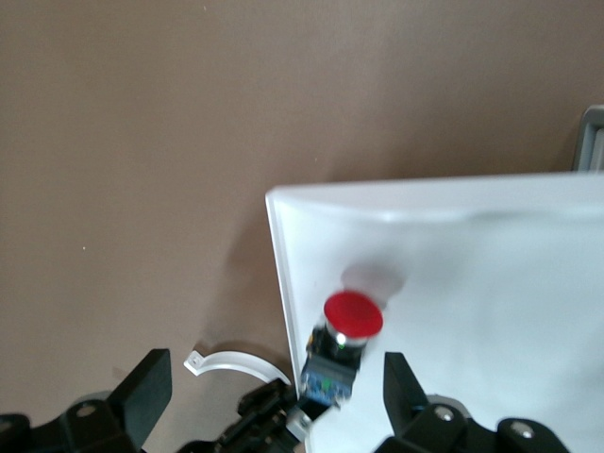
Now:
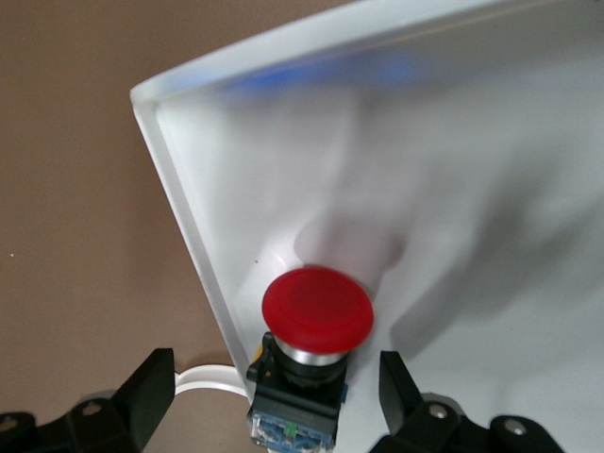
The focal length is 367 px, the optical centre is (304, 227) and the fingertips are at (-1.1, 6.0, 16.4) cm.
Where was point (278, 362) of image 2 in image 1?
[326, 342]
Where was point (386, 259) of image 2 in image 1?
[392, 290]
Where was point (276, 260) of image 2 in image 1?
[328, 284]
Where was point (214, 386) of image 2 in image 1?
[235, 368]
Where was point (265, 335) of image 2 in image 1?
[316, 326]
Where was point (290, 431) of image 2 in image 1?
[325, 386]
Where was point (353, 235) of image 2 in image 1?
[375, 274]
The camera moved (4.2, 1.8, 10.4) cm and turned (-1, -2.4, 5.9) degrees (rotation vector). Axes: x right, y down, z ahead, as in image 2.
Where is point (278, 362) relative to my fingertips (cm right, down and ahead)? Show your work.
In image 1: (326, 342)
Lens distortion: small
Without the rotation = (326, 342) rotated by (1, 2.4, -5.9) degrees = (353, 332)
Shift in x = 353 − 278 = 75 px
Pixels from centre = 353 − 304 = 49 px
Depth = (focal length × move right − pixels from centre × move ahead) / shift = (367 × 4.2 − 49 × 10.4) / 75 = (1541.4 − 509.6) / 75 = 1031.8 / 75 = 13.8 cm
Right of the camera = (x − centre x) × depth / focal length = (278 − 304) × 13.8 / 367 = -1.0 cm
Down from the camera = (y − centre y) × depth / focal length = (362 − 227) × 13.8 / 367 = 5.1 cm
Offset = (right, down, depth) − fingertips = (-1.0, 5.1, 13.8) − (-1.1, 6.0, 16.4) = (0.1, -0.9, -2.6) cm
If I closed now, would that point be between the fingertips? maybe
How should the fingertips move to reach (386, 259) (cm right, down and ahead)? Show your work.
In image 1: (392, 290)
Lens distortion: small
Without the rotation = (392, 290) rotated by (1, 2.4, -5.9) degrees = (414, 274)
Shift in x = 414 − 386 = 28 px
Pixels from centre = 414 − 304 = 110 px
Depth = (focal length × move right − pixels from centre × move ahead) / shift = (367 × 4.2 − 110 × 10.4) / 28 = (1541.4 − 1144) / 28 = 397.4 / 28 = 14.2 cm
Right of the camera = (x − centre x) × depth / focal length = (386 − 304) × 14.2 / 367 = 3.2 cm
Down from the camera = (y − centre y) × depth / focal length = (259 − 227) × 14.2 / 367 = 1.2 cm
Offset = (right, down, depth) − fingertips = (3.2, 1.2, 14.2) − (-1.1, 6.0, 16.4) = (4.3, -4.8, -2.2) cm
If I closed now, would that point be between the fingertips? no
